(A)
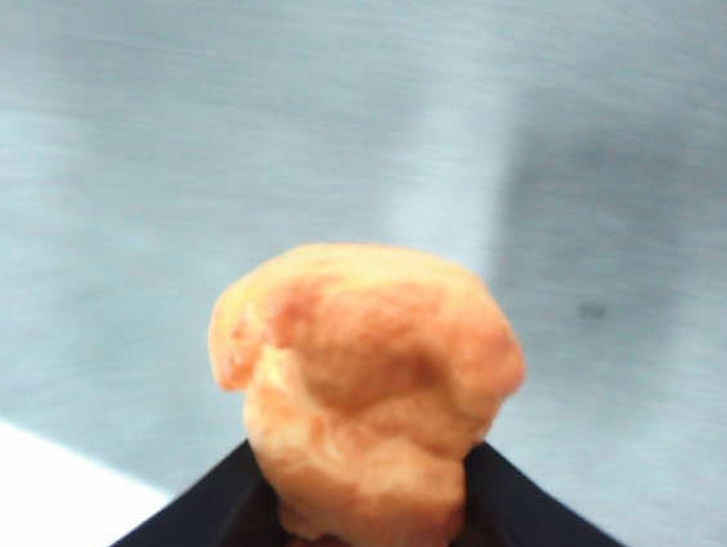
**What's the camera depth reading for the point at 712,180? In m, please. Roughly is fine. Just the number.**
0.18

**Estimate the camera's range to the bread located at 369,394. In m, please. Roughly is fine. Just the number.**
0.08

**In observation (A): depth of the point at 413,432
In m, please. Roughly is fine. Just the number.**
0.08

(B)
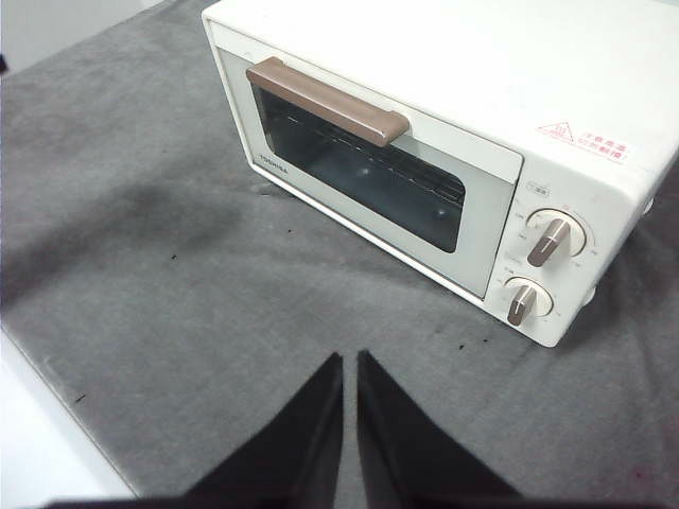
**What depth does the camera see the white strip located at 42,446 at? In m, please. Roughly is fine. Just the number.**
0.39

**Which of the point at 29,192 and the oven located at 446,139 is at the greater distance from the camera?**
point at 29,192

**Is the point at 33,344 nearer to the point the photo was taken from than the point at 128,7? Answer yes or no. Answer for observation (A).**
no

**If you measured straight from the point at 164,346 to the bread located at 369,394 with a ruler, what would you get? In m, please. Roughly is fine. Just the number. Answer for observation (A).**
0.21

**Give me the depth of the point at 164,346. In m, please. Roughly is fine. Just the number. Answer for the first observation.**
0.26

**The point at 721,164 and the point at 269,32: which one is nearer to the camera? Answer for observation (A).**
point at 721,164

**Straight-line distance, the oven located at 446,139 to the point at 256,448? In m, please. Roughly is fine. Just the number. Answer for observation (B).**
0.27

